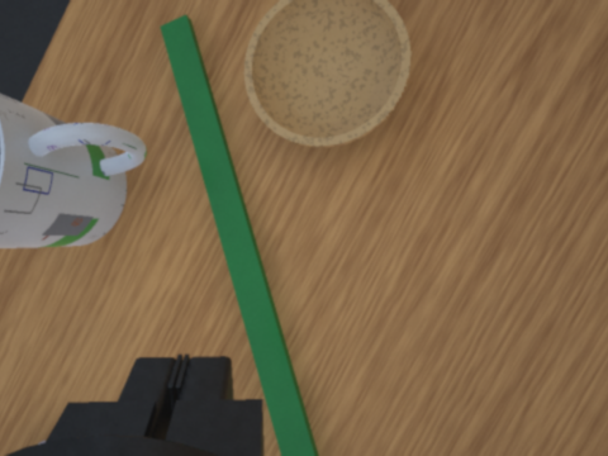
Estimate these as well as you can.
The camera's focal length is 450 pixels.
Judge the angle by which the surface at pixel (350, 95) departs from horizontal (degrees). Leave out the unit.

0

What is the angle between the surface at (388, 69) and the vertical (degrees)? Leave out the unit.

51

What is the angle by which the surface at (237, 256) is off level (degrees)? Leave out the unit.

0

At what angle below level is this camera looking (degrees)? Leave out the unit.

78

